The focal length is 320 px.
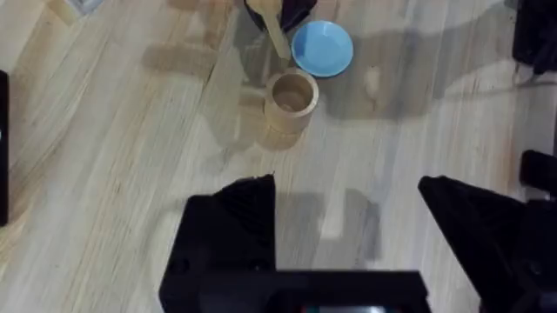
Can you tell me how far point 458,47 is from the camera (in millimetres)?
430

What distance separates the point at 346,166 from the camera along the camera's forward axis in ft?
1.261

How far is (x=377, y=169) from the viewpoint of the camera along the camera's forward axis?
386 mm

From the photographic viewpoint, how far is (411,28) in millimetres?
431

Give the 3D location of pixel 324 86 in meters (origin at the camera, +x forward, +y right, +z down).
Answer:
(0.405, 0.062, -0.094)

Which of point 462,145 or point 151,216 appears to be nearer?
point 151,216

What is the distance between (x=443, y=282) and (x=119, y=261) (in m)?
0.363

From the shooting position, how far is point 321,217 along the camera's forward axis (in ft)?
1.212

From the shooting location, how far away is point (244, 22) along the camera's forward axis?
417 millimetres

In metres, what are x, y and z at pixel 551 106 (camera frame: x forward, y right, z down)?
(0.422, 0.366, -0.071)

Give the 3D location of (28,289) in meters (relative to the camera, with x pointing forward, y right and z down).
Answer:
(0.334, -0.261, 0.137)

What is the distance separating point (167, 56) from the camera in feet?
1.311

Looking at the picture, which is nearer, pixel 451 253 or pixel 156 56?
pixel 451 253

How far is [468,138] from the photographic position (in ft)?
1.322

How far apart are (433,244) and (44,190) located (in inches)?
17.70

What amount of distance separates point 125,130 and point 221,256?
0.296 meters

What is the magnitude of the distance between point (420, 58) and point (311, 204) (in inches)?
9.71

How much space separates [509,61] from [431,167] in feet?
0.643

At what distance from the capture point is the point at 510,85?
424 mm

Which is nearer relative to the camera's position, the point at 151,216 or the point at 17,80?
the point at 151,216

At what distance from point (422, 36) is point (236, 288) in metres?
0.438
